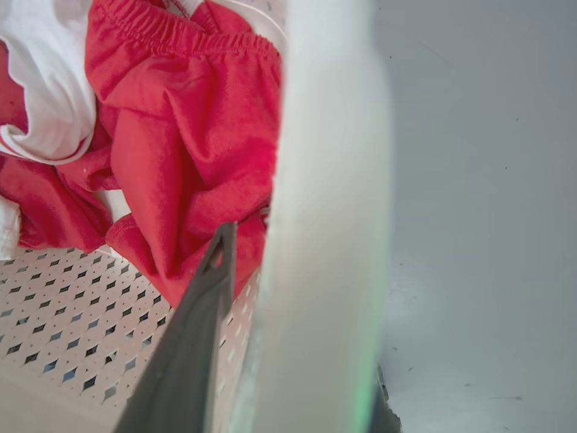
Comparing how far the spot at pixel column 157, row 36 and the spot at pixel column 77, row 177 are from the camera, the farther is the spot at pixel column 77, row 177.
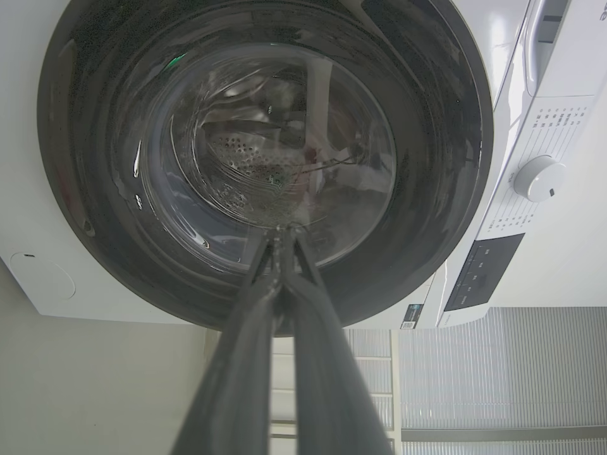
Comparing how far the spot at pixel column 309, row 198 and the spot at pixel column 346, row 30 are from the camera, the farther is the spot at pixel column 309, row 198.
